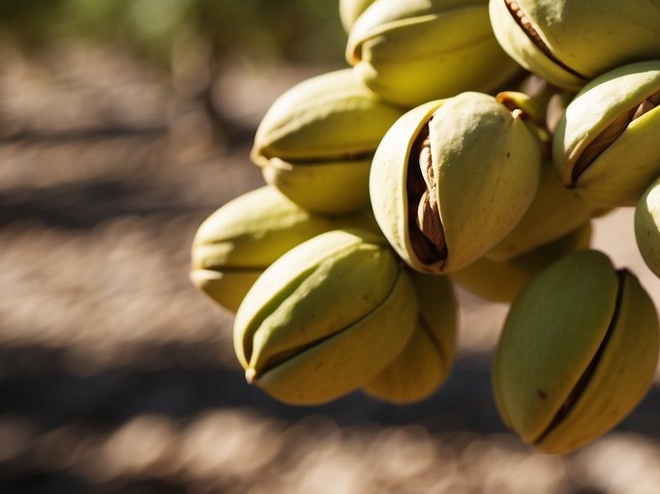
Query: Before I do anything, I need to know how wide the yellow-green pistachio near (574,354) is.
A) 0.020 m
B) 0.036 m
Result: A) 0.020 m
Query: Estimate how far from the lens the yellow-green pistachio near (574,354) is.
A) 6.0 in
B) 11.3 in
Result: A) 6.0 in
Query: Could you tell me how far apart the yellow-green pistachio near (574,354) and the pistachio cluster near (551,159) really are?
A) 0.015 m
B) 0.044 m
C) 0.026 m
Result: C) 0.026 m
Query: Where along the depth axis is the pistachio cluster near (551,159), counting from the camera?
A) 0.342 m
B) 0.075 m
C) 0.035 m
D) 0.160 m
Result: D) 0.160 m
